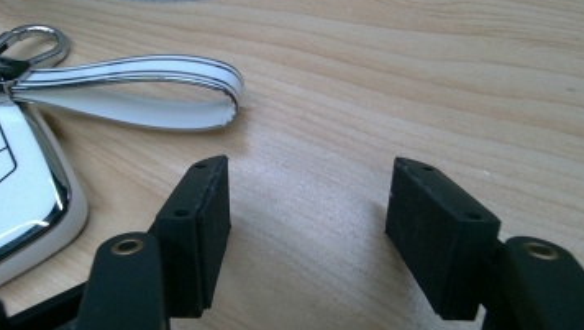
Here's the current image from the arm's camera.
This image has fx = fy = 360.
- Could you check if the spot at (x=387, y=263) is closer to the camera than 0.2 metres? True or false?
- True
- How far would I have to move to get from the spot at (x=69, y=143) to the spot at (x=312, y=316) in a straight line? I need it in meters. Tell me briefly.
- Around 0.102 metres, point to point.
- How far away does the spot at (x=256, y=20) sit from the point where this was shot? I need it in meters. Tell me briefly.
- Looks like 0.158 metres.
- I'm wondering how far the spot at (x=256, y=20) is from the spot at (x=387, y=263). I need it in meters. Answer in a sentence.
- They're about 0.115 metres apart.
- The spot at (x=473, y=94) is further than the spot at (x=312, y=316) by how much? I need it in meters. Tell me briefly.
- Estimated 0.039 metres.
